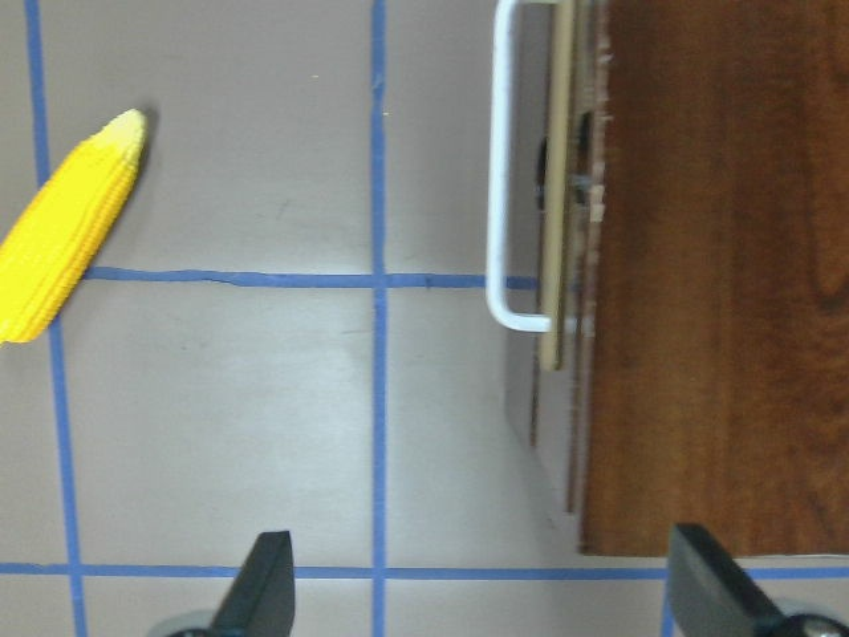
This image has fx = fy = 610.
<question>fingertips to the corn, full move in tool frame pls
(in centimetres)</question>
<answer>26 cm left, 9 cm up, 26 cm forward</answer>
